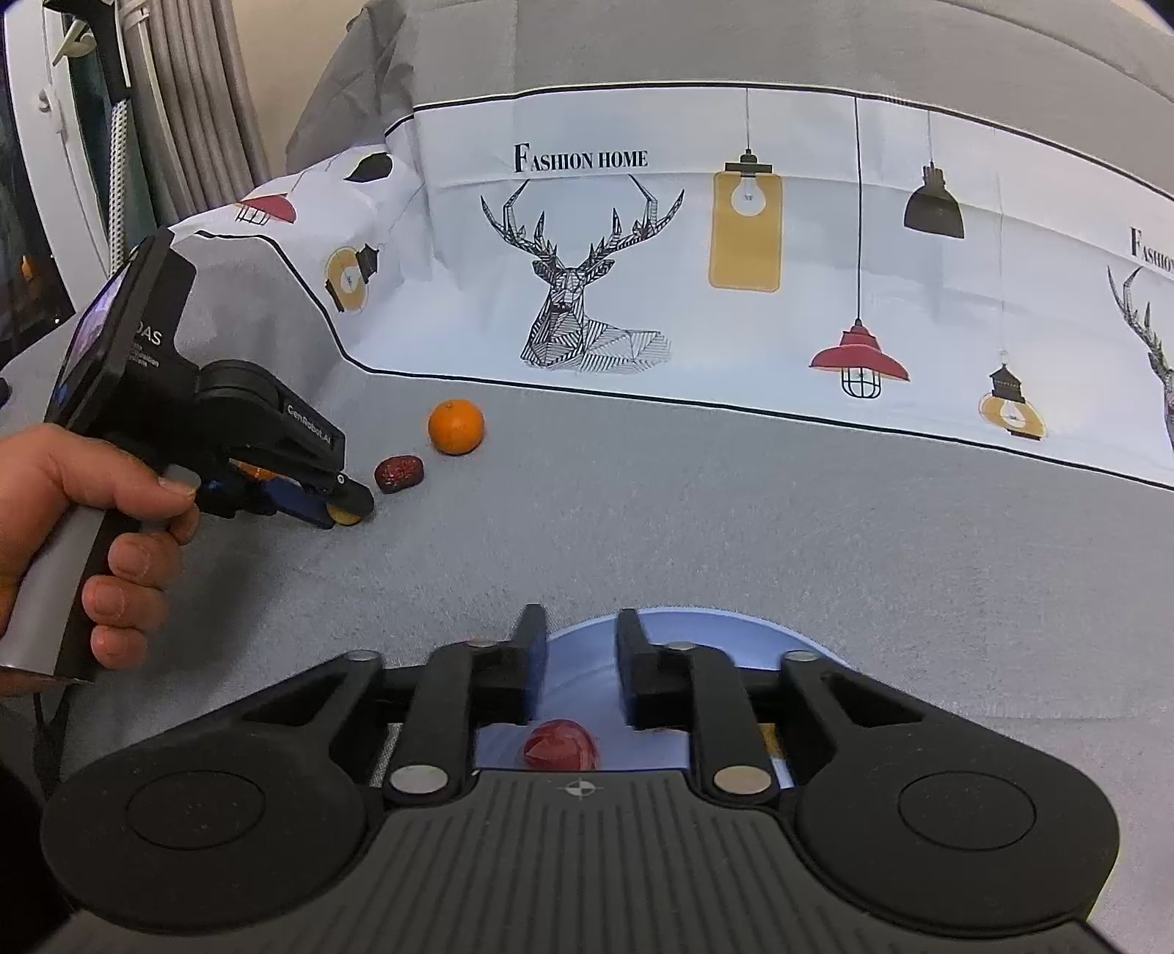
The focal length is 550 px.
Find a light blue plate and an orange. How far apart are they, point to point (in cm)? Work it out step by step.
Light blue plate: at (580, 687), depth ≈ 23.2 cm
Orange: at (454, 422), depth ≈ 35.4 cm
Gap across the image ≈ 15.6 cm
Depth gap = 35.4 - 23.2 = 12.2 cm
Straight-line distance = √(gap across the image² + depth gap²) = √(15.6² + 12.2²) = 19.8 cm
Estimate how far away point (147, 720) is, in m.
0.222
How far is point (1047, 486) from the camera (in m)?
0.284
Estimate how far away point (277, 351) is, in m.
0.380
